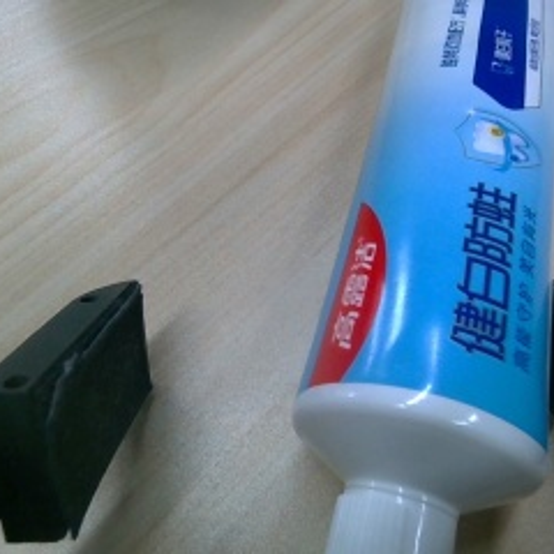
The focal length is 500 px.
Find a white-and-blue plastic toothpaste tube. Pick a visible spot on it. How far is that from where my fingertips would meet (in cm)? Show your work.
Where the fingertips would meet: pixel (338, 305), depth ≈ 11.2 cm
White-and-blue plastic toothpaste tube: pixel (421, 412), depth ≈ 6.4 cm
Ahead = object depth − fingertip depth = 6.4 − 11.2 = -4.8 cm
Right of the fingertips ≈ 0.6 cm
Down from the fingertips ≈ 1.1 cm
Straight-line distance = √(ahead² + right² + down²) = √((-4.8)² + 0.6² + 1.1²) = 5.0 cm
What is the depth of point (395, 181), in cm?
8.9
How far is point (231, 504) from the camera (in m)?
0.092
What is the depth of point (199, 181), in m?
0.127
